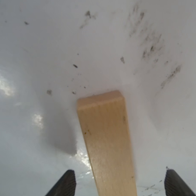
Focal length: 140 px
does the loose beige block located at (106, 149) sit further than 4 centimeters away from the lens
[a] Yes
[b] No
a
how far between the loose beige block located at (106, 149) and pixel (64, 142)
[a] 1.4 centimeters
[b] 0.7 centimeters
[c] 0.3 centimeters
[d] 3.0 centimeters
d
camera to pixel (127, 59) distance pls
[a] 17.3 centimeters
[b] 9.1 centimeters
b
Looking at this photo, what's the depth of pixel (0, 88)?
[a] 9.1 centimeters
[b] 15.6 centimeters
a
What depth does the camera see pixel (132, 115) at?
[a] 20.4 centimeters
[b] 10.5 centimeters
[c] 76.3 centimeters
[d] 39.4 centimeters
b
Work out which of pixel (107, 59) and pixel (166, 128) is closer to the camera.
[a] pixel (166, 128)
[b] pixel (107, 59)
b
